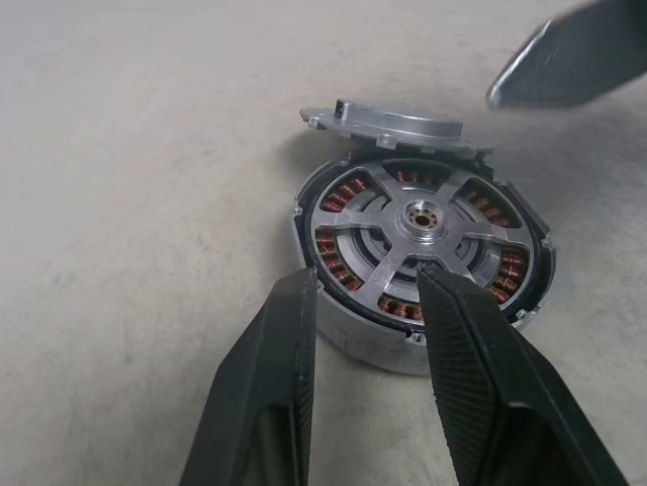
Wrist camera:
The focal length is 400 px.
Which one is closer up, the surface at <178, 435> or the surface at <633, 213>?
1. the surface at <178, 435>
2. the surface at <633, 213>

1.

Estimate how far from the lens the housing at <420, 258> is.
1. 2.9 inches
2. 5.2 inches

2.

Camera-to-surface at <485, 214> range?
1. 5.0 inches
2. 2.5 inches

1.

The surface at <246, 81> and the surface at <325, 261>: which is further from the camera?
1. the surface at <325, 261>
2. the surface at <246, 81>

2.

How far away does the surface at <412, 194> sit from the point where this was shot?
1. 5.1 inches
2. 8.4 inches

1.

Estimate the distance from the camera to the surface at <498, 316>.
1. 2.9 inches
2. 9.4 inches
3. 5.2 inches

1.

